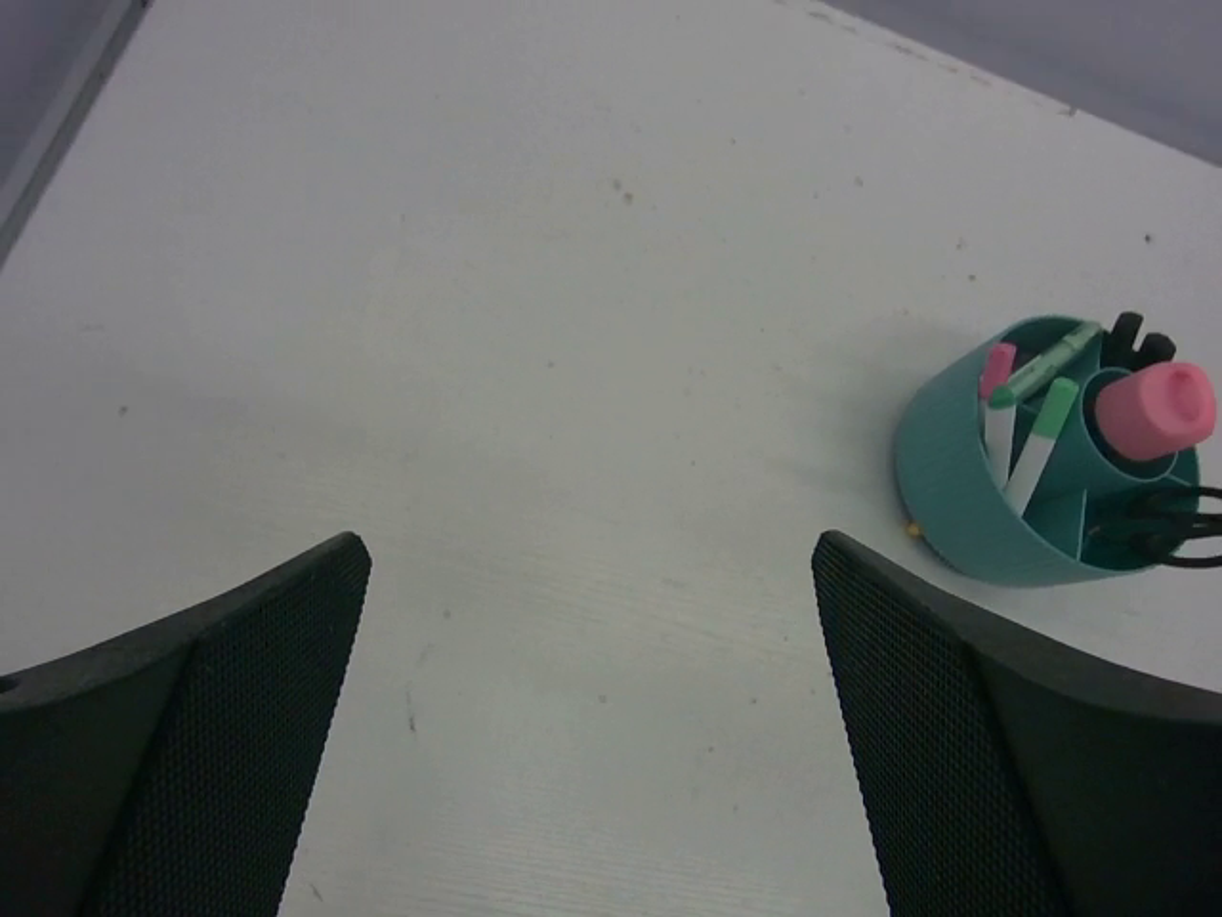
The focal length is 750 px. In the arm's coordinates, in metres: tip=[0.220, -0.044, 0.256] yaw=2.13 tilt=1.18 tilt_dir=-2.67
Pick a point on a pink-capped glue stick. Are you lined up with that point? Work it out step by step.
Pink-capped glue stick: at (1156, 411)
Where the gripper would land if it went straight down: (492, 669)
Gap right in the image ~ 0.290 m
Gap up in the image ~ 0.112 m
Image right, in the arm's axes = (cos(yaw), sin(yaw)) = (cos(2.13), sin(2.13)) = (-0.531, 0.848)
Image up, in the arm's axes = (-sin(yaw), cos(yaw)) = (-0.848, -0.531)
Move = gap right * image right + gap up * image up = 0.290 * (-0.531, 0.848) + 0.112 * (-0.848, -0.531) = (-0.249, 0.186) m
Target = tip + move = (0.220, -0.044) + (-0.249, 0.186) = (-0.029, 0.142) m
Distance to move = sqrt((-0.249)**2 + 0.186**2) = 0.311 m
Lined up (within 0.02 m)? 0.311 >= 0.02, so no
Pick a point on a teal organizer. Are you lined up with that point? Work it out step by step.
Teal organizer: at (1051, 545)
Where the gripper would land if it went straight down: (492, 669)
Gap right in the image ~ 0.271 m
Gap up in the image ~ 0.059 m
Image right, in the arm's axes = (cos(yaw), sin(yaw)) = (cos(2.13), sin(2.13)) = (-0.531, 0.848)
Image up, in the arm's axes = (-sin(yaw), cos(yaw)) = (-0.848, -0.531)
Move = gap right * image right + gap up * image up = 0.271 * (-0.531, 0.848) + 0.059 * (-0.848, -0.531) = (-0.194, 0.198) m
Target = tip + move = (0.220, -0.044) + (-0.194, 0.198) = (0.026, 0.154) m
Distance to move = sqrt((-0.194)**2 + 0.198**2) = 0.277 m
Lined up (within 0.02 m)? 0.277 >= 0.02, so no
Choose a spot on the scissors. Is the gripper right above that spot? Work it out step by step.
Scissors: at (1152, 526)
Where the gripper would land if it went straight down: (492, 669)
Gap right in the image ~ 0.343 m
Gap up in the image ~ 0.075 m
Image right, in the arm's axes = (cos(yaw), sin(yaw)) = (cos(2.13), sin(2.13)) = (-0.531, 0.848)
Image up, in the arm's axes = (-sin(yaw), cos(yaw)) = (-0.848, -0.531)
Move = gap right * image right + gap up * image up = 0.343 * (-0.531, 0.848) + 0.075 * (-0.848, -0.531) = (-0.246, 0.251) m
Target = tip + move = (0.220, -0.044) + (-0.246, 0.251) = (-0.026, 0.207) m
Distance to move = sqrt((-0.246)**2 + 0.251**2) = 0.351 m
Lined up (within 0.02 m)? 0.351 >= 0.02, so no
